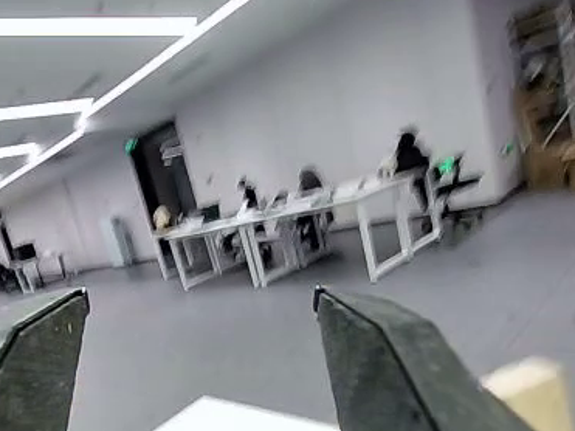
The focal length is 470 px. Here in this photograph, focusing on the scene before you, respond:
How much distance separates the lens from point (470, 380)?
6.6 centimetres

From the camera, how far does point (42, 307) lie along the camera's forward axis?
75 millimetres

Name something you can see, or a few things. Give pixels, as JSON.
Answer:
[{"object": "dark doorway", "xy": [171, 189]}, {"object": "little green sign", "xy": [132, 146]}]

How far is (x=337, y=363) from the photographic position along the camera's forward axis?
0.291 feet

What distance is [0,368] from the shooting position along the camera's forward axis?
0.06 meters

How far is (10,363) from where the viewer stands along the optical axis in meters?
0.06

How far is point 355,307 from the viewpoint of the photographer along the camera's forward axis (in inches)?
3.23

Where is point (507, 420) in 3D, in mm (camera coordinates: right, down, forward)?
(27, 26, 61)

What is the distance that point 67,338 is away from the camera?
8.1 centimetres

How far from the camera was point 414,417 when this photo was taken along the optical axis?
6.1cm
